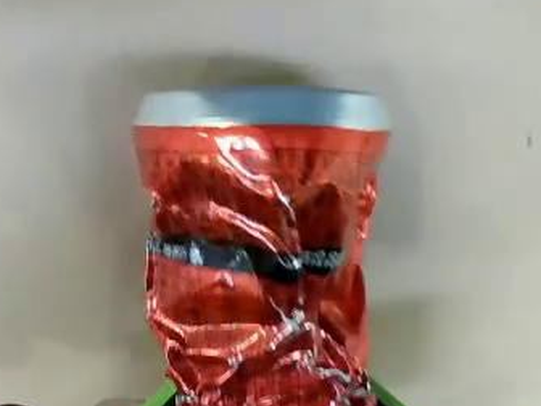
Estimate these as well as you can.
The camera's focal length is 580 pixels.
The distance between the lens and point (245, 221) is 0.107 m.
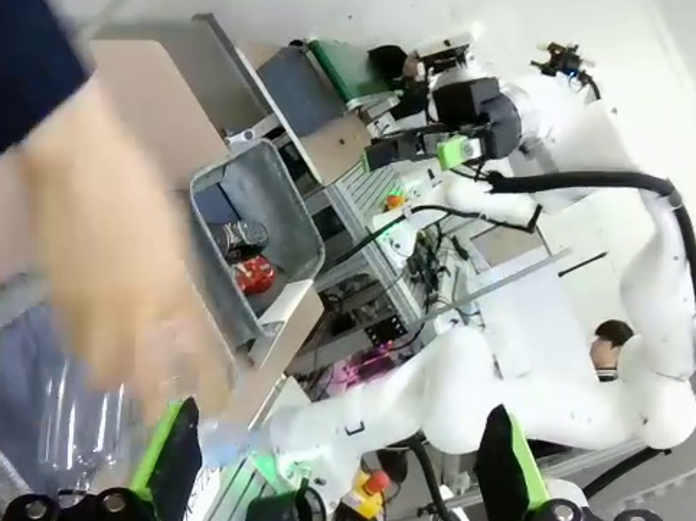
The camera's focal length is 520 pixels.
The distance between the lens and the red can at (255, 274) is 0.686 m.
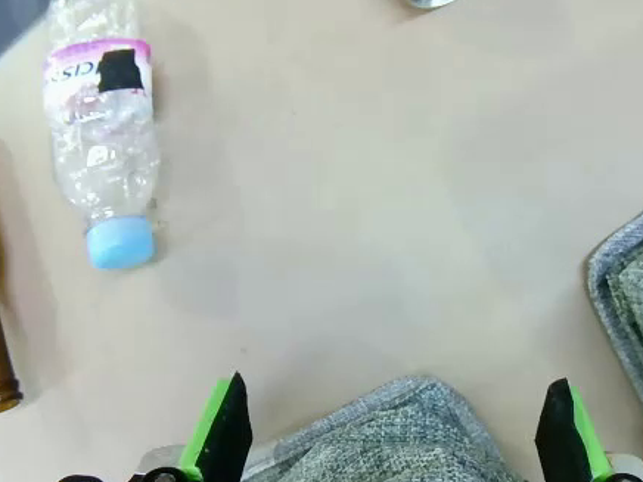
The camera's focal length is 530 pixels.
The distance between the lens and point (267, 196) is 0.224 m.
